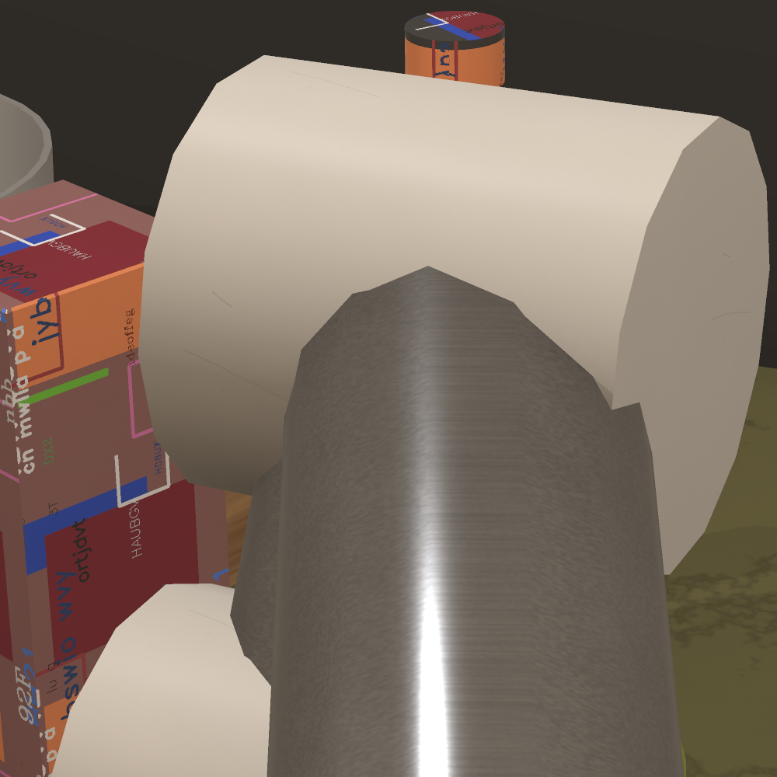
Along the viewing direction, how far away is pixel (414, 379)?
18.3in
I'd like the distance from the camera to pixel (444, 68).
33.1in
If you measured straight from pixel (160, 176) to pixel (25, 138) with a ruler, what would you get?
5.0in
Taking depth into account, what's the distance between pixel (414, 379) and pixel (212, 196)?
2.4in
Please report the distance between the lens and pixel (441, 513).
17.2in
